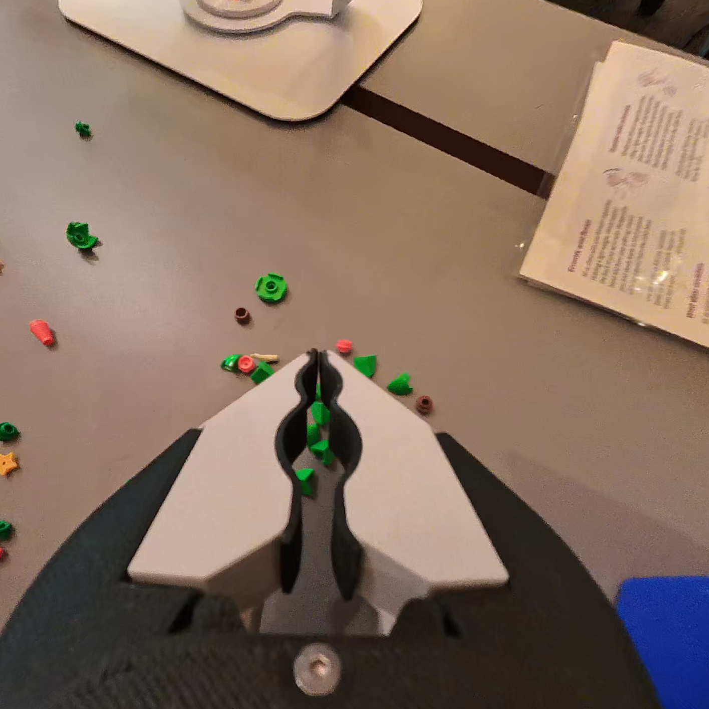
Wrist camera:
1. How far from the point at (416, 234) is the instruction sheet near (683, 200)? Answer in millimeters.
154
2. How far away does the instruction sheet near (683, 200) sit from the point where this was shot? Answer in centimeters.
25.4
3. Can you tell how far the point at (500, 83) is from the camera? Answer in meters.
0.293
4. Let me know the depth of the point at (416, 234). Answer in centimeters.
23.3
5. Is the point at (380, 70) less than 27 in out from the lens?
Yes.
